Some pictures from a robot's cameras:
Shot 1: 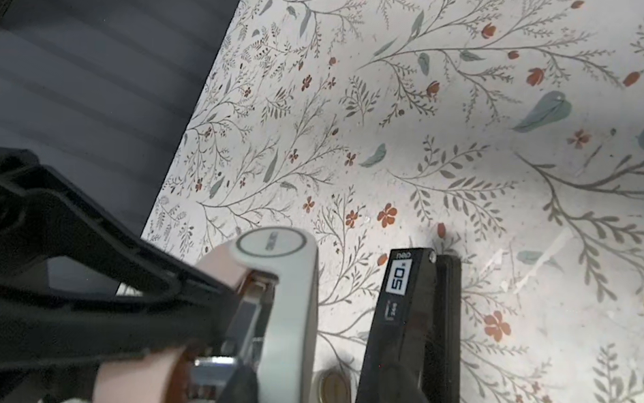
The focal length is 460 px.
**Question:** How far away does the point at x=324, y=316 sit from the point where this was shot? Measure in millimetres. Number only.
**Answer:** 350

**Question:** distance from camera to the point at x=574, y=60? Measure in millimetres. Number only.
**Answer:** 255

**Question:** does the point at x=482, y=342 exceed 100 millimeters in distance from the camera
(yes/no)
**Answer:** Yes

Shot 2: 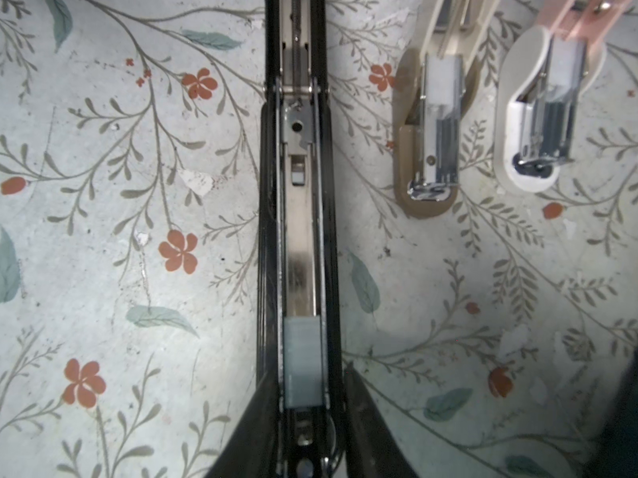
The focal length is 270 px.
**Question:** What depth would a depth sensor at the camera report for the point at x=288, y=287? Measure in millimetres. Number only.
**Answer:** 92

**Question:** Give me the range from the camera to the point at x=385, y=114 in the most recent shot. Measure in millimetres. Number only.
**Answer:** 130

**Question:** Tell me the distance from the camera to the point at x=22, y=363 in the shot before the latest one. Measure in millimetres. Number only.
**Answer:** 92

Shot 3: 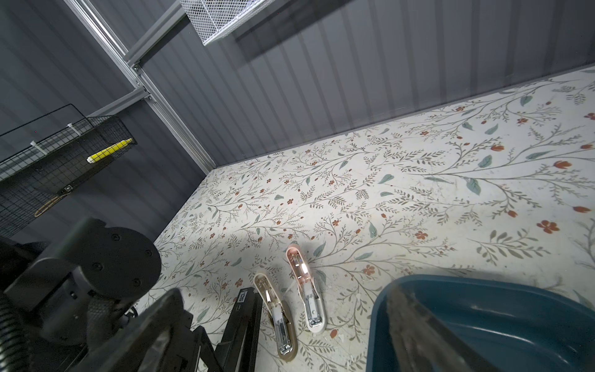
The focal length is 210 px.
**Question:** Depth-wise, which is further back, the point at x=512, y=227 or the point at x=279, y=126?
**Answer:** point at x=279, y=126

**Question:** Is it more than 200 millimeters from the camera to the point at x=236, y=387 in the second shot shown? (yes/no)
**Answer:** No

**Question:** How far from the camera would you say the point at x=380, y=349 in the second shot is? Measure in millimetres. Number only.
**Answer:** 122

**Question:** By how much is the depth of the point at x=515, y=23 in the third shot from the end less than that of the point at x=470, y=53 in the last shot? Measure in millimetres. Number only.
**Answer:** 153

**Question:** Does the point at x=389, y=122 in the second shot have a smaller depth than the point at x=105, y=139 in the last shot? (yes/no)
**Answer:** Yes

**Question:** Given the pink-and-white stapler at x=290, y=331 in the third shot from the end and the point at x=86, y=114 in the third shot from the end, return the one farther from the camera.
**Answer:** point at x=86, y=114 in the third shot from the end

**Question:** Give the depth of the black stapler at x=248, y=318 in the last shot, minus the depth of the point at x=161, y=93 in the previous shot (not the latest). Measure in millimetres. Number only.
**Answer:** 196

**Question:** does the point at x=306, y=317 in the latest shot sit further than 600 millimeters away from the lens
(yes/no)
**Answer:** No

